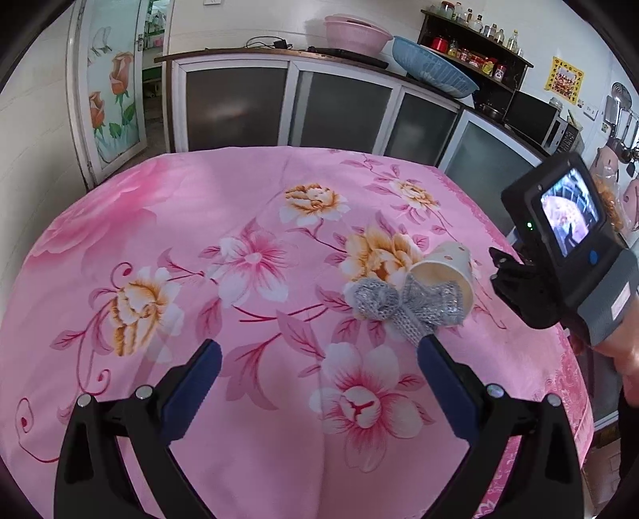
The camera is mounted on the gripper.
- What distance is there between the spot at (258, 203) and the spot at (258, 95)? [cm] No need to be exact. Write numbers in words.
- seventy-three centimetres
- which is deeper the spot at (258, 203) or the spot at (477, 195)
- the spot at (477, 195)
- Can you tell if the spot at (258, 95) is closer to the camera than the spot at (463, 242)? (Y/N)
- N
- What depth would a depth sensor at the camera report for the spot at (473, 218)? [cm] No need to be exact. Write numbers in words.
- forty centimetres
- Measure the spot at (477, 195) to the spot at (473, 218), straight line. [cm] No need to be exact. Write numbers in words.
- ninety centimetres
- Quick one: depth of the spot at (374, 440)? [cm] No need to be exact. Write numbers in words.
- fifteen centimetres
